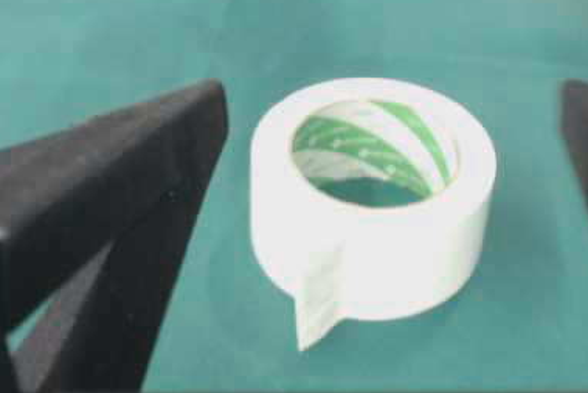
How wide does the duct tape @ (x=351, y=261) measure? Tell me briefly. -> The breadth of the duct tape @ (x=351, y=261) is about 0.110 metres.
What's the camera's distance to the duct tape @ (x=351, y=261)? Tell me briefly. -> The distance from the camera to the duct tape @ (x=351, y=261) is 0.403 metres.
